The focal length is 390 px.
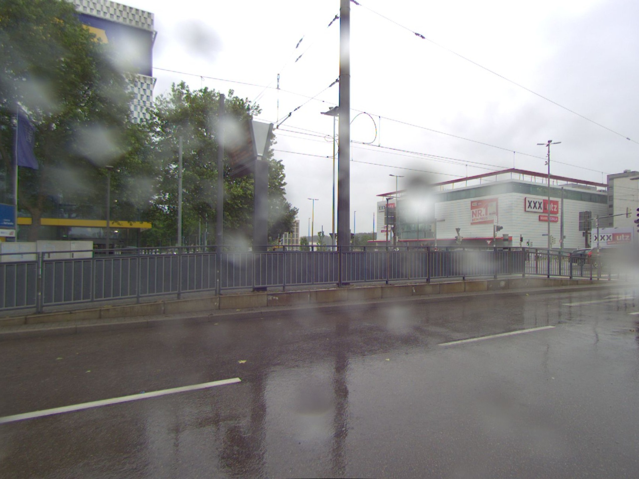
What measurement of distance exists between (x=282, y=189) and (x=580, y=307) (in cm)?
3004

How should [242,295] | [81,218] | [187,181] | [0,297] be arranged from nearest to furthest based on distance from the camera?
1. [0,297]
2. [242,295]
3. [187,181]
4. [81,218]

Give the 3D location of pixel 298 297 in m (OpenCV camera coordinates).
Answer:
(-0.45, 1.20, 8.58)

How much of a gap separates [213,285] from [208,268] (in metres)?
0.34

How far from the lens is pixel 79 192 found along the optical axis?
38.7 meters

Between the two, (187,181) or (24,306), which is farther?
(187,181)

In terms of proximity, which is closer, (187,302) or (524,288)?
(187,302)

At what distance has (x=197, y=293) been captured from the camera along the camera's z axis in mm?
7728

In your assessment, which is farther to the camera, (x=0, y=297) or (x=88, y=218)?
(x=88, y=218)

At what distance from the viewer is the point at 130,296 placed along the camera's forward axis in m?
7.28

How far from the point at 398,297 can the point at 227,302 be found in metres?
4.02

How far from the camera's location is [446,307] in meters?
10.8

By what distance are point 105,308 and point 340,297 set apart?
4719 millimetres

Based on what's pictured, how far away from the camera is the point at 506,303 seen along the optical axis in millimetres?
11997

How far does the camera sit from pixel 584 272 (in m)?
14.5

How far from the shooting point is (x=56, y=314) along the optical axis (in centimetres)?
644

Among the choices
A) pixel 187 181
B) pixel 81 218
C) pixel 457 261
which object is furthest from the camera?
pixel 81 218

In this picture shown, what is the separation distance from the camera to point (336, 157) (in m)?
9.80

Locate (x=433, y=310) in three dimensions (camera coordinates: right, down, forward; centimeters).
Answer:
(309, 184, 1051)

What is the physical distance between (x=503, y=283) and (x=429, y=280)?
10.4ft

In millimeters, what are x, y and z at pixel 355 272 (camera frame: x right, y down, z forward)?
(872, 769, 9550)

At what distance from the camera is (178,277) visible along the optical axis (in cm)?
753

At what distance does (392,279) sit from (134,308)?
6.14m
